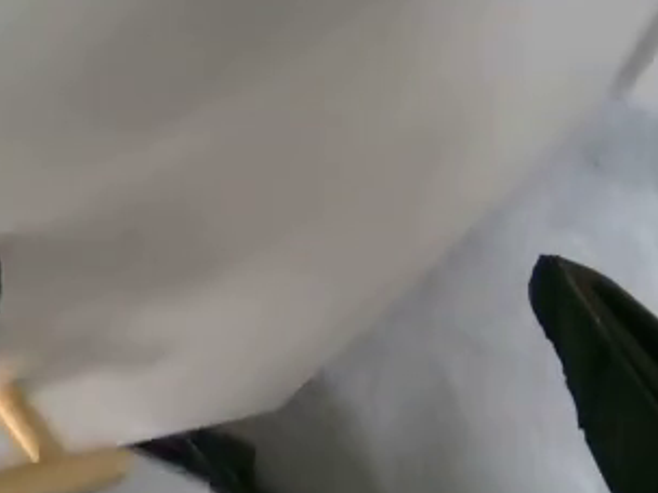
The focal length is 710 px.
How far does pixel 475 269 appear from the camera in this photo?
0.74 meters

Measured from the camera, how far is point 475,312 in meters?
0.74

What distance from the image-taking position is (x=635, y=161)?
0.73 m

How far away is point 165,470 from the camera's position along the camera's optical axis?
0.51 meters

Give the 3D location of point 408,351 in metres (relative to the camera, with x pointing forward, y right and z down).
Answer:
(0.747, 0.078, 0.110)

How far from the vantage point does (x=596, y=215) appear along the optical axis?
0.73 meters

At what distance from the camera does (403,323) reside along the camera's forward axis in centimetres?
75.1

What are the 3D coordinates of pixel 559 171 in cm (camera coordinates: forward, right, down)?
(74.3, 22.1, -7.1)

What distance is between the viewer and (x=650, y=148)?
2.387 feet

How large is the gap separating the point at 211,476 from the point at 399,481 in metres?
0.28

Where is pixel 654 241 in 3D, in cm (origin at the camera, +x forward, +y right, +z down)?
(72.2, 30.1, -0.3)

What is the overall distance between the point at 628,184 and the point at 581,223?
5.5 centimetres

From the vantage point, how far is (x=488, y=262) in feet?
2.44

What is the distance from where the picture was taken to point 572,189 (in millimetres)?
738
